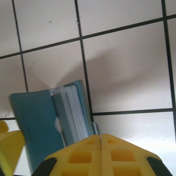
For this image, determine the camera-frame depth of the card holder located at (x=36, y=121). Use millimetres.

166 mm, roughly.

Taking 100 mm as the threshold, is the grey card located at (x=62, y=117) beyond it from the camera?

Yes.

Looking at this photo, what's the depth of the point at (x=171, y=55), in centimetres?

15.1 cm, roughly.

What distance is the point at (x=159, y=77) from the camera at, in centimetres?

It's roughly 15.8 cm from the lens.

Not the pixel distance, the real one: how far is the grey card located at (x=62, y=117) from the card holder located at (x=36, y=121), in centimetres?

They're about 3.1 cm apart.

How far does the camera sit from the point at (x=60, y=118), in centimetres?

Approximately 18.4 cm.

